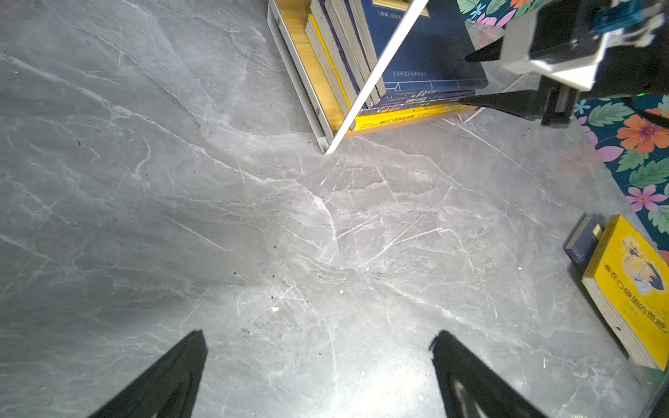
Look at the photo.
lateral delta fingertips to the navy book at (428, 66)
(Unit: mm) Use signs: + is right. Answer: 125
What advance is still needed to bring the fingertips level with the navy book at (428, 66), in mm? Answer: 239
